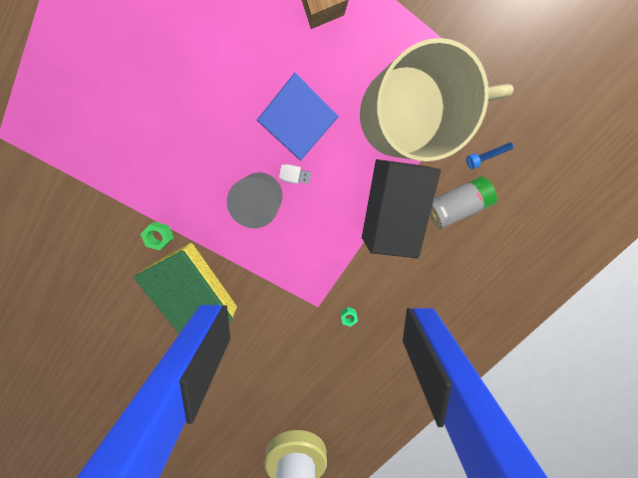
What is the distance between the mug at [428, 102] and the sponge at [182, 286], measured point to point, in meters?
About 0.318m.
Quick one: depth of the surface at [370, 232], in meters?
About 0.301m.
Estimate depth: the cylinder at [254, 200]. (in meters)
About 0.272m.
Would you say the plug at [294, 174] sits under 0.4m away from the camera?
Yes.
Let me know the depth of the cube at [297, 117]. (in meters)
About 0.251m.
How much distance separates the camera from the battery at [463, 202], in meters?
About 0.300m.
Which is closer to where the photo was taken from, the sponge at [182, 286] or the nut at [351, 320]?
The sponge.
